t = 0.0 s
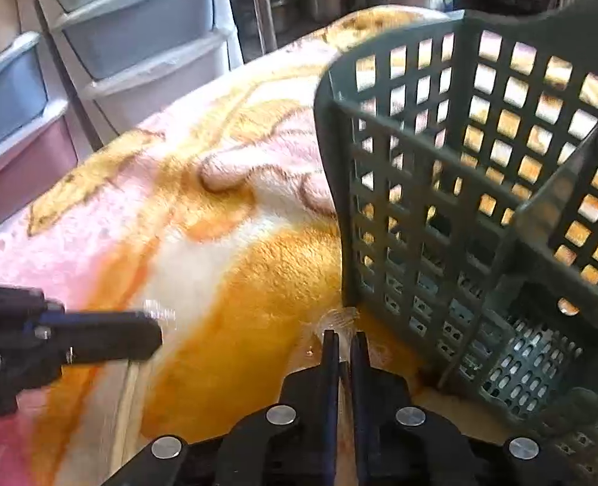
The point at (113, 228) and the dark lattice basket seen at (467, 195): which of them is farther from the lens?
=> The point at (113, 228).
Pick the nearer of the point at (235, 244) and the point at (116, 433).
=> The point at (116, 433).
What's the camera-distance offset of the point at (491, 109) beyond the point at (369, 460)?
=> Around 0.059 meters.
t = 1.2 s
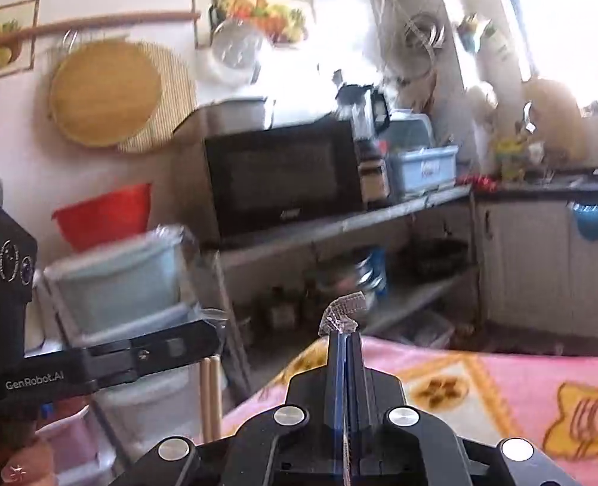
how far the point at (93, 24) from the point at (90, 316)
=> Around 0.942 meters.
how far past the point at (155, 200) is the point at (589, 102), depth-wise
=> Around 0.244 meters.
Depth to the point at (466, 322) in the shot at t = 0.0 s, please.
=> Around 0.105 meters.
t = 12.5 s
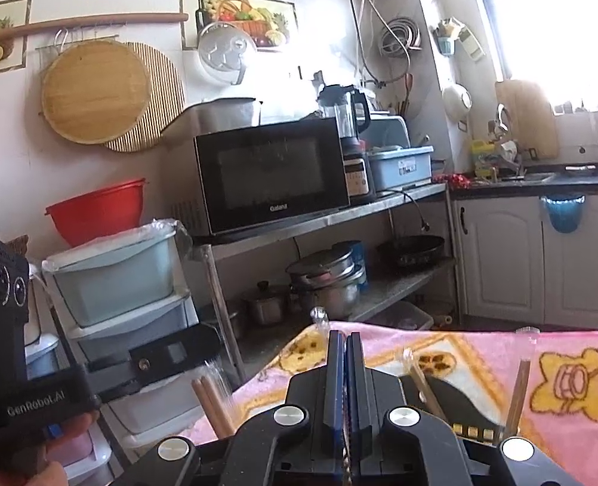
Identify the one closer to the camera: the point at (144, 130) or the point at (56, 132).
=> The point at (56, 132).
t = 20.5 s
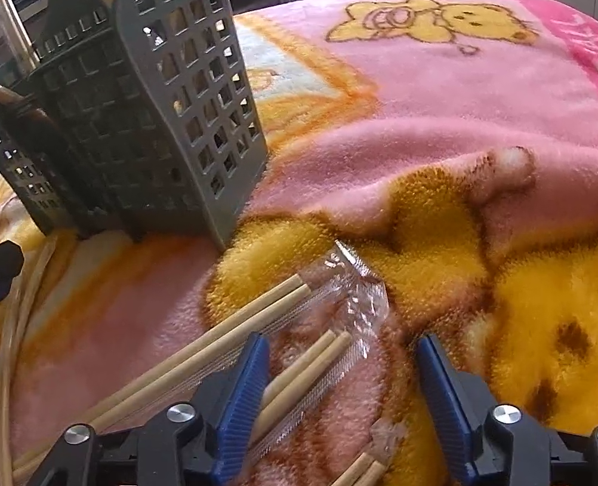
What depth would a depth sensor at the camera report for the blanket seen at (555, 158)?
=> Around 0.130 meters.
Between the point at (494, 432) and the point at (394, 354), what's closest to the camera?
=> The point at (494, 432).
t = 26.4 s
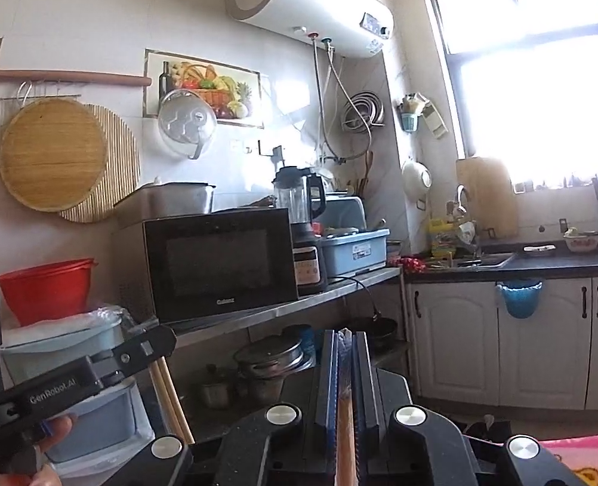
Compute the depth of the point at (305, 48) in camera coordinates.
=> Around 1.823 meters.
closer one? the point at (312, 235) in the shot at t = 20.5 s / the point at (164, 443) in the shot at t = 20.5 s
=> The point at (164, 443) in the shot at t = 20.5 s.
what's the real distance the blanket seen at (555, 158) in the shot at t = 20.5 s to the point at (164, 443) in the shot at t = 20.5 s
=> Around 0.176 meters.
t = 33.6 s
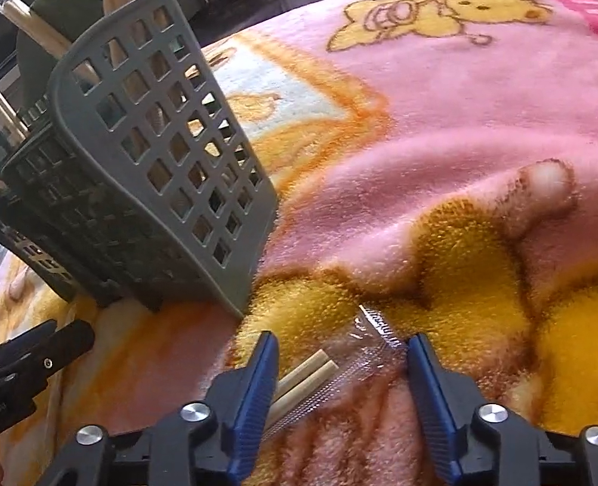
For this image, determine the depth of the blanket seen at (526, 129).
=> Around 0.144 meters.
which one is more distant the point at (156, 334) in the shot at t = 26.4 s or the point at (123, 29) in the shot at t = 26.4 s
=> The point at (123, 29) in the shot at t = 26.4 s.
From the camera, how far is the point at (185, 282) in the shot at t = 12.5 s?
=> Around 0.920 meters.
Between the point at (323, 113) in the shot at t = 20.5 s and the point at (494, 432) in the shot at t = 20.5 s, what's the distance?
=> Around 0.198 meters.
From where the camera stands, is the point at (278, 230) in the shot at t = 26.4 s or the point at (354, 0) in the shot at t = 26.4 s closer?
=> The point at (278, 230) in the shot at t = 26.4 s.
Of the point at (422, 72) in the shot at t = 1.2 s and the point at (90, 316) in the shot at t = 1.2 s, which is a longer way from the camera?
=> The point at (422, 72) in the shot at t = 1.2 s.
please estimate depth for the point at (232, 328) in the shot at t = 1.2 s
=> Around 0.863 meters.
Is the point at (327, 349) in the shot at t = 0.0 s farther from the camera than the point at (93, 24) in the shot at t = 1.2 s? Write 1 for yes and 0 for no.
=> 0
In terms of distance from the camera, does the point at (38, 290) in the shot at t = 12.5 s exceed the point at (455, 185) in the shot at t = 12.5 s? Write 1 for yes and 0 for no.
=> 0
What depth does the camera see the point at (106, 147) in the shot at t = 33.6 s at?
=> Around 0.095 meters.
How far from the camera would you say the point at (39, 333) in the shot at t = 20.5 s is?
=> Around 0.165 meters.
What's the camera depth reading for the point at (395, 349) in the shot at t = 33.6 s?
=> Around 0.115 meters.
